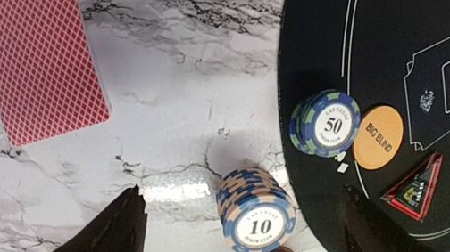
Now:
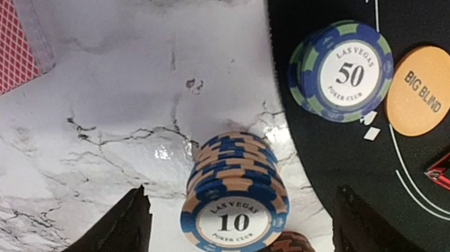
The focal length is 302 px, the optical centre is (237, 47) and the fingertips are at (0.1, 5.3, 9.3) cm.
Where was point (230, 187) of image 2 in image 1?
[262, 200]
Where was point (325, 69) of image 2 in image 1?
[318, 122]
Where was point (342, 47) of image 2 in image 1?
[329, 107]
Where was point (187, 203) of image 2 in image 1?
[232, 213]
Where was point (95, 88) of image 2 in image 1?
[145, 133]
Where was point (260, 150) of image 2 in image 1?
[270, 179]
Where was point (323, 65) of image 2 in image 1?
[317, 119]
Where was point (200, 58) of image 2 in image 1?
[229, 113]
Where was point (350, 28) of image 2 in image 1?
[335, 95]
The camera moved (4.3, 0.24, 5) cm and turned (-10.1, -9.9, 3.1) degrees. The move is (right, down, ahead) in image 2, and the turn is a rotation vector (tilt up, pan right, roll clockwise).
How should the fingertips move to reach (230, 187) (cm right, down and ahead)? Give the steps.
Match in image 1: (262, 200)
Lens distortion: noticeable, but triangulation still works here
With the camera's turn undone = (262, 200) rotated by (10.1, 9.9, -3.1) degrees = (319, 139)
Parallax in x = 319 - 230 = 89 px
Pixels from centre = 319 - 237 = 82 px
Depth = (focal length * move right - pixels from centre * move ahead) / parallax = (302 * 4.3 - 82 * 5) / 89 = (1298.6 - 410) / 89 = 888.6 / 89 = 10.0 cm
Right of the camera ~ -0.3 cm
Down from the camera ~ 5.0 cm
Offset = (right, down, depth) - fingertips = (-0.3, 5.0, 10.0) - (0.1, 5.3, 9.3) = (-0.4, -0.3, 0.7) cm
Between the fingers? maybe
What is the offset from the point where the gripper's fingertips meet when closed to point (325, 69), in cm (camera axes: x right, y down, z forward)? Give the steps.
Match in image 1: (318, 122)
Lens distortion: small
With the camera's turn undone = (318, 122) rotated by (10.1, 9.9, -3.1) degrees = (377, 64)
Parallax in x = 377 - 325 = 52 px
Pixels from centre = 377 - 237 = 140 px
Depth = (focal length * move right - pixels from centre * move ahead) / parallax = (302 * 4.3 - 140 * 5) / 52 = (1298.6 - 700) / 52 = 598.6 / 52 = 11.5 cm
Right of the camera = (x - centre x) * depth / focal length = (325 - 237) * 11.5 / 302 = 3.4 cm
Down from the camera = (y - centre y) * depth / focal length = (69 - 47) * 11.5 / 302 = 0.8 cm
Offset = (right, down, depth) - fingertips = (3.4, 0.8, 11.5) - (0.1, 5.3, 9.3) = (3.3, -4.5, 2.2) cm
Between the fingers? no
